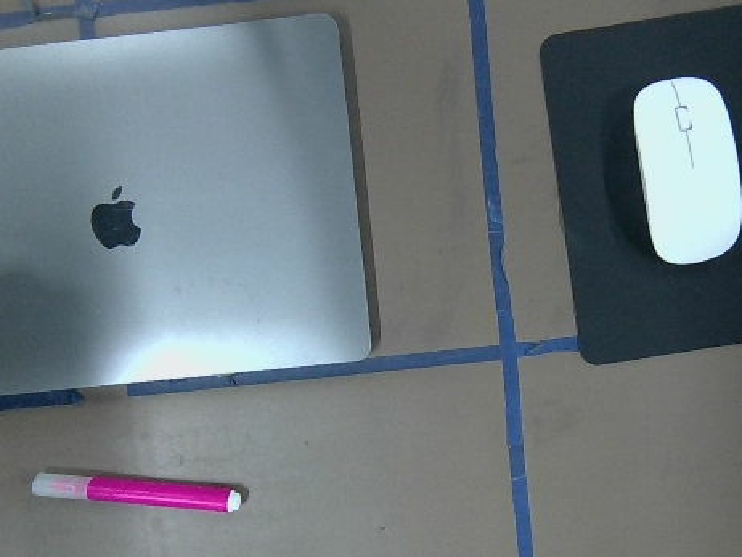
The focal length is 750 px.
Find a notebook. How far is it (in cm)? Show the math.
Location: (153, 307)
Edge pixels: (113, 37), (146, 382)
Apparent size = √((146 - 113)² + (382 - 37)²) = 347 px
Actual size ≈ 21.4 cm
Depth = focal length · actual size / apparent size = 750 · 21.4 / 347 = 46.3 cm
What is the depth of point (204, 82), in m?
0.460
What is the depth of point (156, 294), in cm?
47.3
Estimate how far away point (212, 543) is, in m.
0.498
